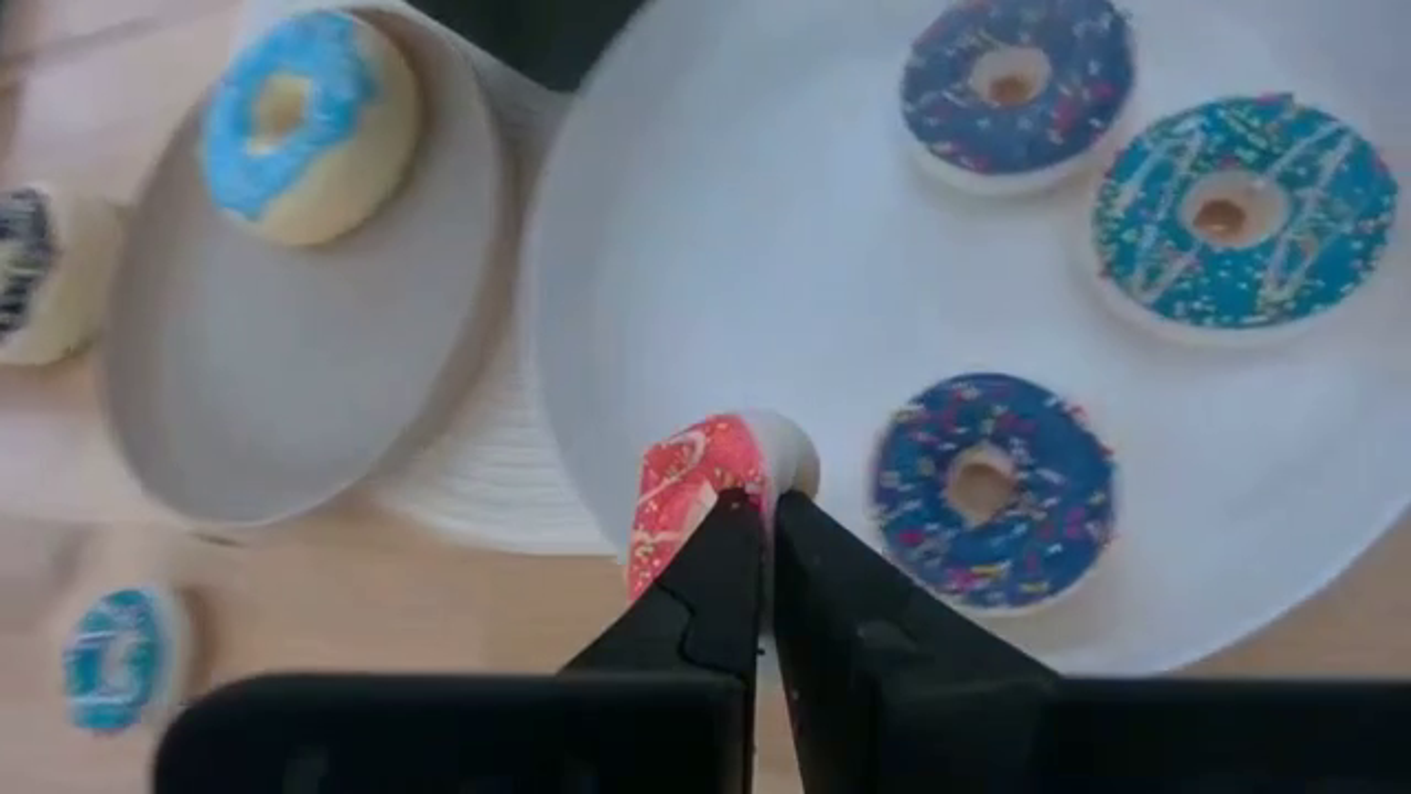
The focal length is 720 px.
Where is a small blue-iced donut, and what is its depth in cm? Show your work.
Pixel: (997, 473)
Endpoints: (993, 373), (993, 612)
Span in pixels = 612 − 373 = 239 px
Actual span ≈ 4.6 cm
Depth = focal length × actual span ÷ span in pixels = 720 × 4.6 ÷ 239 = 13.9 cm
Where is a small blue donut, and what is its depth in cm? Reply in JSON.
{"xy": [1257, 153], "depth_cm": 13.2}
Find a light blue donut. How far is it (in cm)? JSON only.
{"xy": [311, 51], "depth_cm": 23.8}
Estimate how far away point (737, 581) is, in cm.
7.1
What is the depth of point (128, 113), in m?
0.347
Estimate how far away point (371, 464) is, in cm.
21.1
